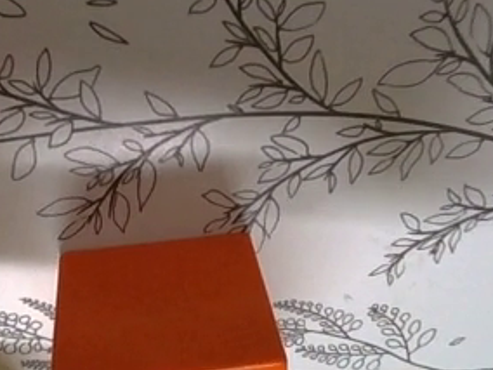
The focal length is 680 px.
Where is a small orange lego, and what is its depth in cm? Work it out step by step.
Location: (169, 362)
Edge pixels: (53, 365), (279, 340)
Size in pixels = √((279 - 53)² + (365 - 340)²) = 227 px
Real size ≈ 3.1 cm
Distance = focal length · real size / size in pixels = 680 · 3.1 / 227 = 9.3 cm
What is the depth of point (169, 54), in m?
0.096
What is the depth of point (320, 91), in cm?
10.1
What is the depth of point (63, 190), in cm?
10.5
